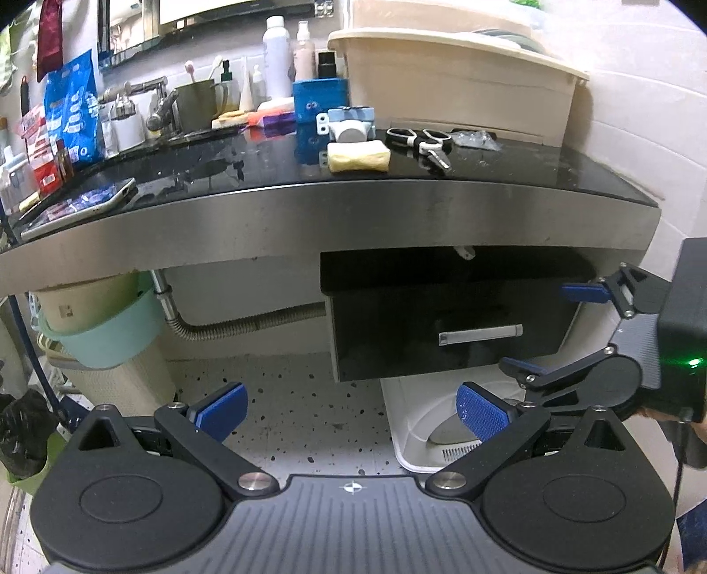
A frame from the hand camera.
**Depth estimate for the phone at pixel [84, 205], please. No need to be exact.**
~0.26 m

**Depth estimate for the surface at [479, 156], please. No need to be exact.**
~0.34 m

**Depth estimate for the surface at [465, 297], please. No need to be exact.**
~0.46 m

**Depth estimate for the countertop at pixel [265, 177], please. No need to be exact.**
~0.28 m

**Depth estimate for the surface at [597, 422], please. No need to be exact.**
~0.07 m

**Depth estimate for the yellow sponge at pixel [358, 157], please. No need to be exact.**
~0.27 m

